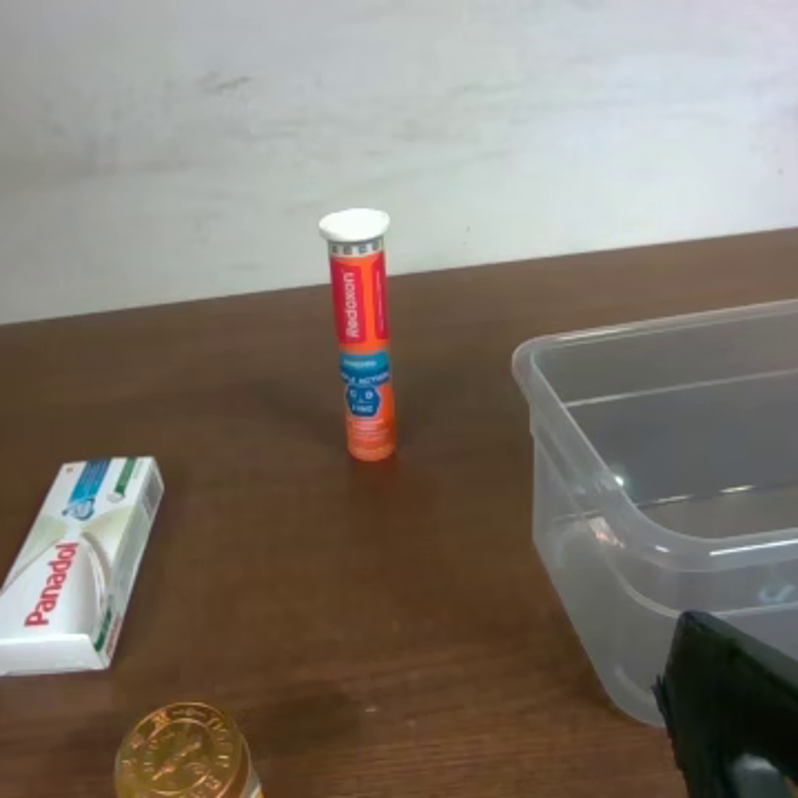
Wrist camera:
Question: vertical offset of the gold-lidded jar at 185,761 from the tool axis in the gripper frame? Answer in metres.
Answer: down: 0.114

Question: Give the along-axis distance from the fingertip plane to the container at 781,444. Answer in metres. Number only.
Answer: 0.225

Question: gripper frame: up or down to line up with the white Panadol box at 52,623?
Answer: down

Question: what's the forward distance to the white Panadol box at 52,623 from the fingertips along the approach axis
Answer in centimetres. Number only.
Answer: 15.3

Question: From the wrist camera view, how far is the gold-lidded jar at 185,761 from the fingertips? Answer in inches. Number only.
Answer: 5.5

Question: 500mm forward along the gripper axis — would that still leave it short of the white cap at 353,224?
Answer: no

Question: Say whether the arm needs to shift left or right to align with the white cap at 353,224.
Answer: right

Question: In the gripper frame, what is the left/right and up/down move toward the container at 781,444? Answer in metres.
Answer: right: 0.217, then down: 0.095

